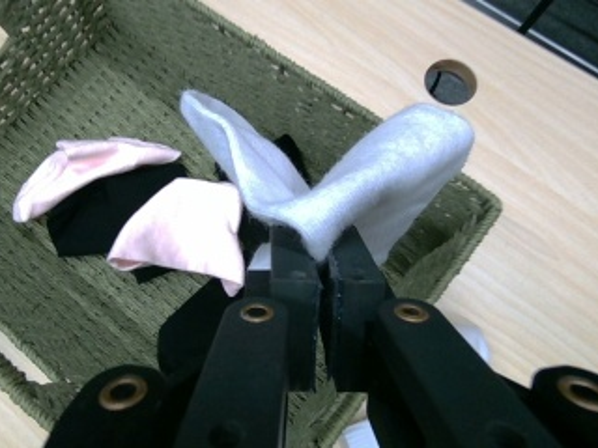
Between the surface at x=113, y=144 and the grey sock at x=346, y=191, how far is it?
Roughly 11.3 in.
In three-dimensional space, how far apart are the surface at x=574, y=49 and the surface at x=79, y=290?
Roughly 53.6 in.
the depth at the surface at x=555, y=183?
Roughly 14.7 in.
